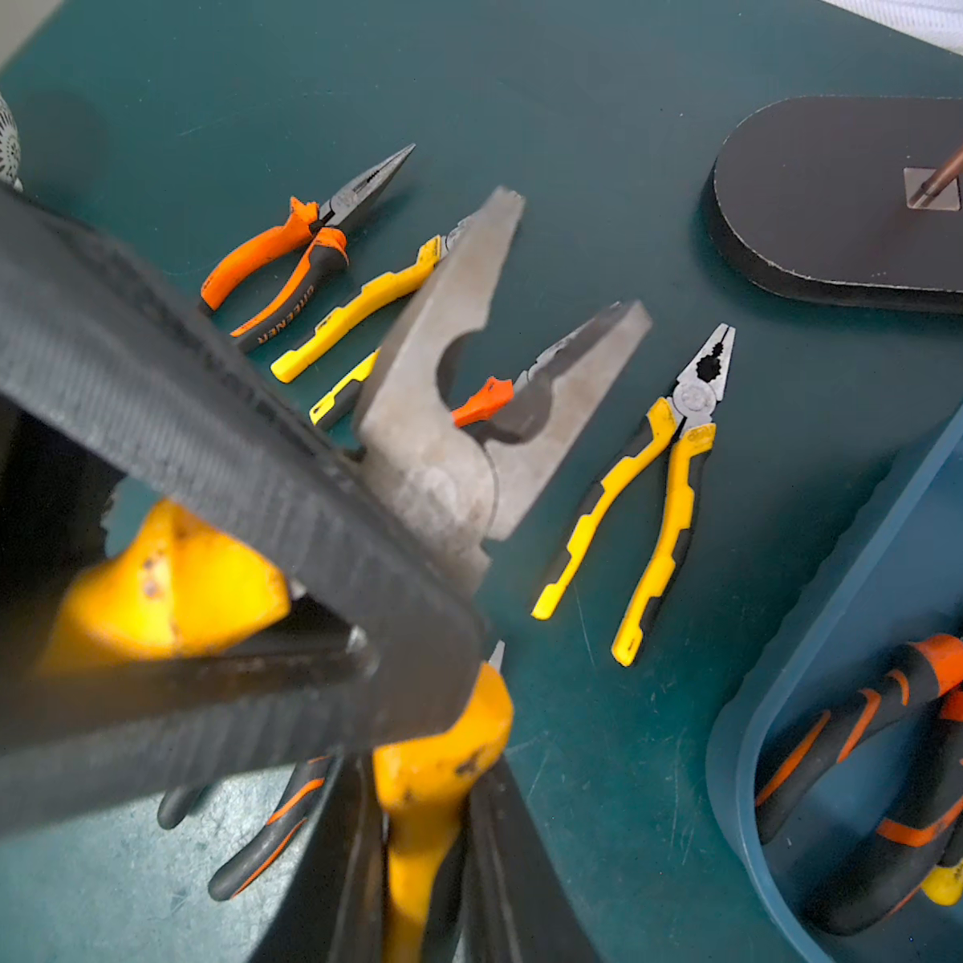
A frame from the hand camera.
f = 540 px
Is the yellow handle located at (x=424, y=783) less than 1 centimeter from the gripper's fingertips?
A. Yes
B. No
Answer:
B.
